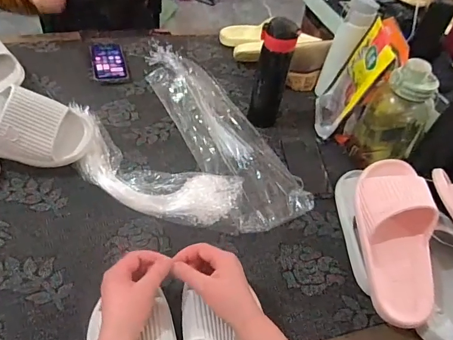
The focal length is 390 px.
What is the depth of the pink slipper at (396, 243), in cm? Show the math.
Edges: (395, 160), (395, 326)
Real span across the view ≈ 24.9 cm
Span in pixels = 326 - 160 = 166 px
Distance from the camera = focal length * real span / span in pixels = 390 * 24.9 / 166 = 58.5 cm
